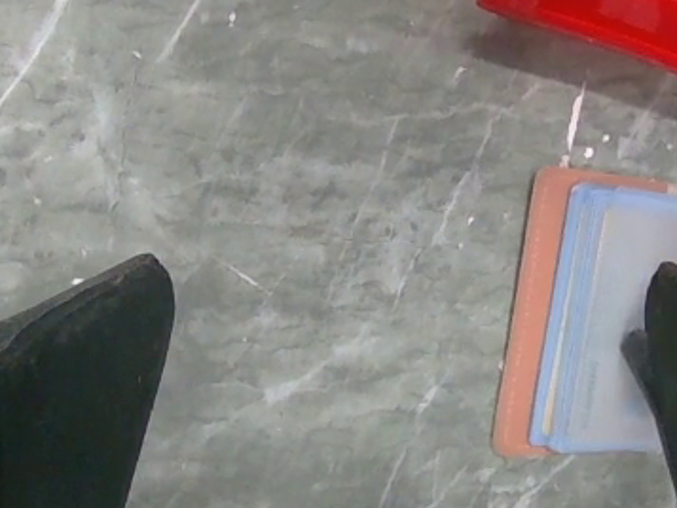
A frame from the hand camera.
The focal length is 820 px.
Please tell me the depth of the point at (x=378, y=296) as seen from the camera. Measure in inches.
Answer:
10.8 inches
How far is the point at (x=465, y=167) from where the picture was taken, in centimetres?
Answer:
27.6 centimetres
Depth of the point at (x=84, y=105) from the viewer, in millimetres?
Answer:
241 millimetres
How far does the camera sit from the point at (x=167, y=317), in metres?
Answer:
0.154 metres
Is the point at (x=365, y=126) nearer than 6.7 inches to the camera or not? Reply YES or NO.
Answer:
NO
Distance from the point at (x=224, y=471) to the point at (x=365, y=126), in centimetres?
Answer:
11.8 centimetres
